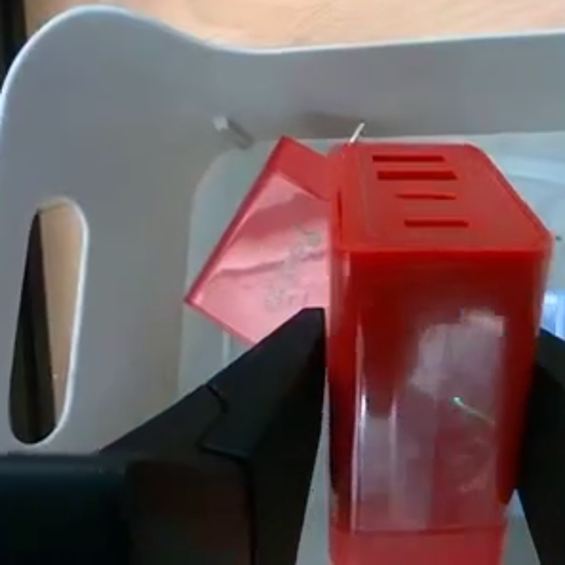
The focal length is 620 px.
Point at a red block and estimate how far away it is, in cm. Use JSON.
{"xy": [438, 234], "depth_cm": 7.6}
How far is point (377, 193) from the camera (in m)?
0.088
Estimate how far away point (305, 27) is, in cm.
21.4
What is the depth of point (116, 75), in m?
0.151
